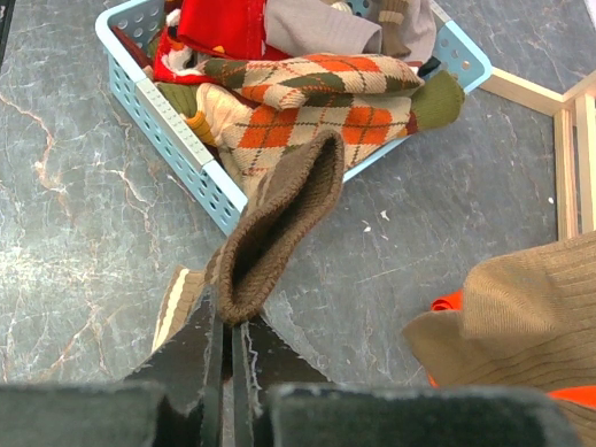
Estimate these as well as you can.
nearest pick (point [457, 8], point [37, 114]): Point [37, 114].
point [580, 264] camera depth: 9.7 inches.
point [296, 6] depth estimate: 15.0 inches.
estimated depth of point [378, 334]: 16.8 inches.
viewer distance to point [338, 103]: 14.4 inches.
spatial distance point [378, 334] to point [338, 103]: 7.6 inches.
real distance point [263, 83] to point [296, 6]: 2.9 inches.
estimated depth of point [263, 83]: 13.9 inches.
